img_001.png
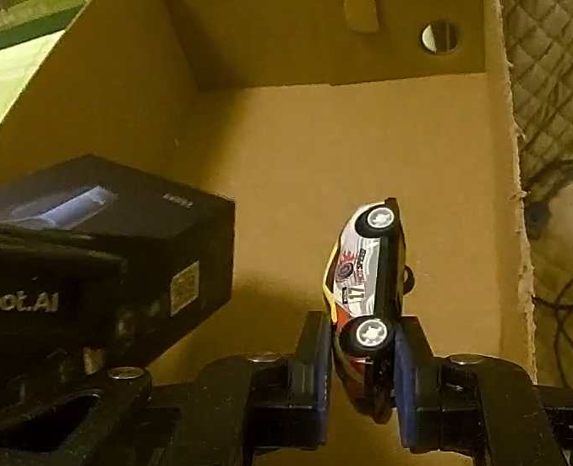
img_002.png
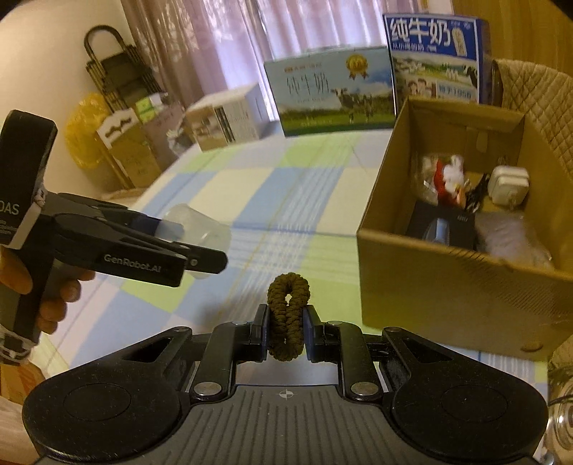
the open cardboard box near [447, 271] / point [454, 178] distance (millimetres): 204
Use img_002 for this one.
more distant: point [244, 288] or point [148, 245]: point [244, 288]
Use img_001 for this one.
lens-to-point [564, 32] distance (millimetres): 574
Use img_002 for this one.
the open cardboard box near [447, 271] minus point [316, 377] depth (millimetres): -79
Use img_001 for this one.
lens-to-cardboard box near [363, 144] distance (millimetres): 380
